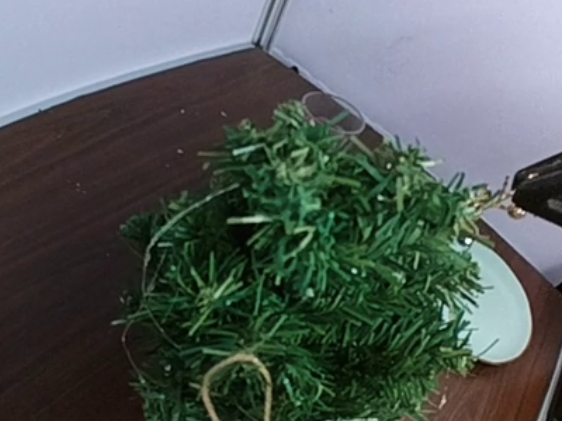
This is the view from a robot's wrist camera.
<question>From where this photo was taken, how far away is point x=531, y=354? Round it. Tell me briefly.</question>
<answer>About 54 cm.</answer>
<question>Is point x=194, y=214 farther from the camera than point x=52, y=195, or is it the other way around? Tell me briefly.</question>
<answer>I'd go with point x=52, y=195.</answer>
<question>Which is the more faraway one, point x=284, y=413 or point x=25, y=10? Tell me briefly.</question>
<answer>My answer is point x=25, y=10.</answer>
